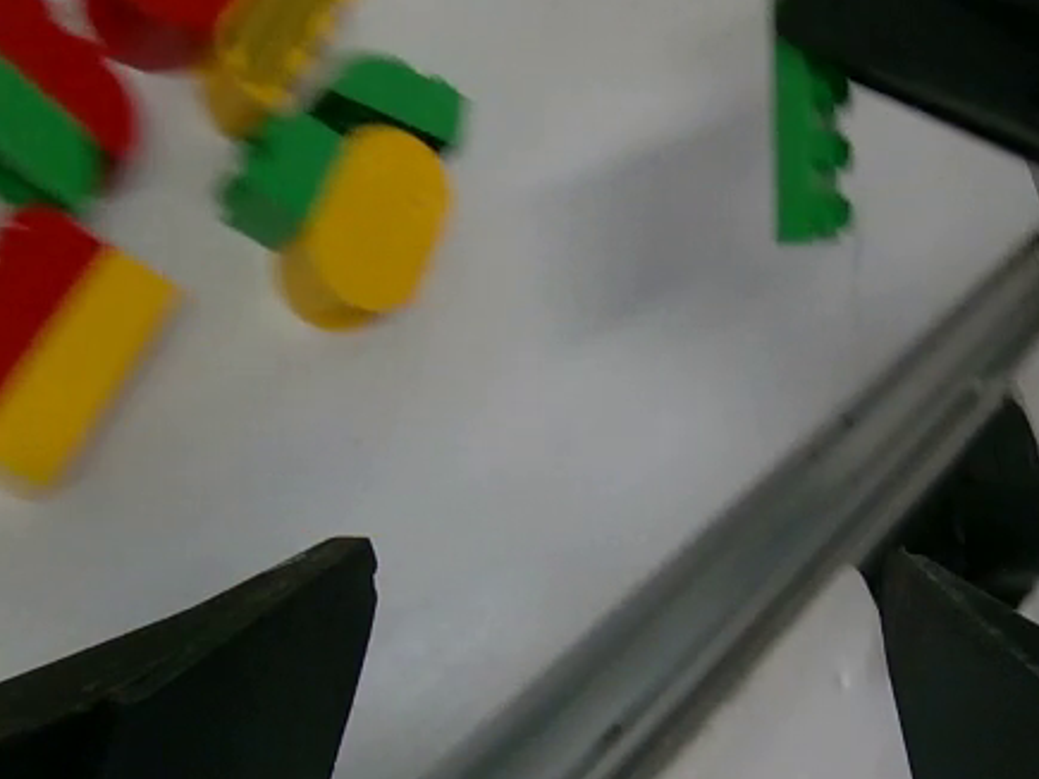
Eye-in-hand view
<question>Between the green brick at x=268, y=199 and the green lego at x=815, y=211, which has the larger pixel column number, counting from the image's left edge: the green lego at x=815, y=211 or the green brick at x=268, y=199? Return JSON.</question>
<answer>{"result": "the green lego"}</answer>
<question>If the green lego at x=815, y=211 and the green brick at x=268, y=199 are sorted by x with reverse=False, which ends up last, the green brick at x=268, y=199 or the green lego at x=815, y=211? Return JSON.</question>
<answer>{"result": "the green lego"}</answer>
